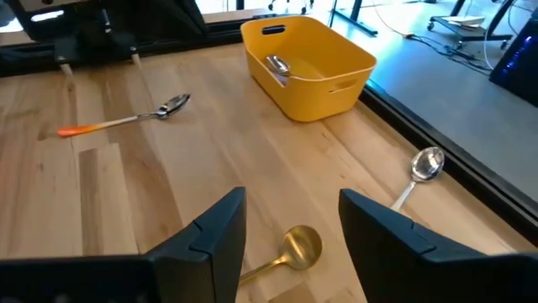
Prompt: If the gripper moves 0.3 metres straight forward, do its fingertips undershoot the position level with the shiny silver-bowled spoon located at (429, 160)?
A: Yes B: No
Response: B: No

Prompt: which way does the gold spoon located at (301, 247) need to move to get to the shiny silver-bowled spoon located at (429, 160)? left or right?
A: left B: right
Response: B: right

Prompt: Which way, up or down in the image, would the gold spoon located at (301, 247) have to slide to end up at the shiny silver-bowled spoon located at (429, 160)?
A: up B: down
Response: A: up

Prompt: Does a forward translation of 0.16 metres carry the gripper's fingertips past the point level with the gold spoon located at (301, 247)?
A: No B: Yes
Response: B: Yes

